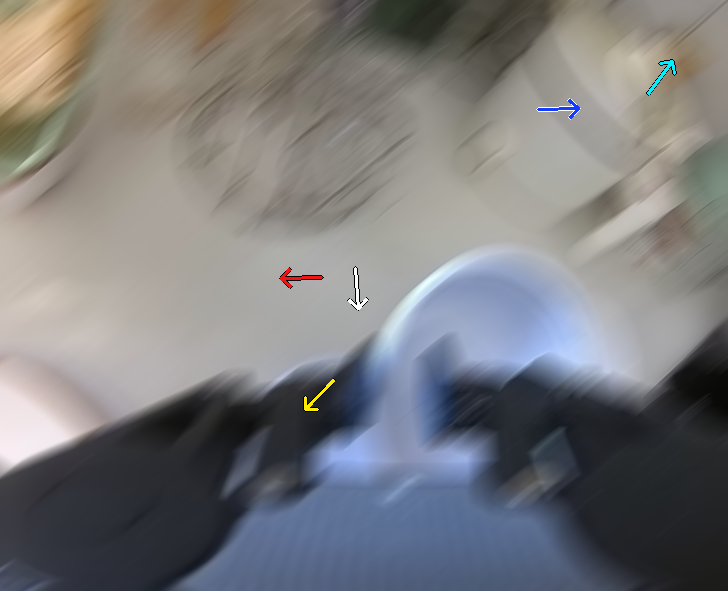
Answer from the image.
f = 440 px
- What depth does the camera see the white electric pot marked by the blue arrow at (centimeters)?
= 31.1
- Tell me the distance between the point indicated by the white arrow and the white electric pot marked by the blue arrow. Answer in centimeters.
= 24.6
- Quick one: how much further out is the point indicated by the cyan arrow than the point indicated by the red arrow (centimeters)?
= 32.2
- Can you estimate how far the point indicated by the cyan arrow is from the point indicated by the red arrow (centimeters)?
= 88.2
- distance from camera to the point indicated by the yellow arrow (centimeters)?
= 8.9
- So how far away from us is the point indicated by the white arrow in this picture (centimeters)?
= 32.5
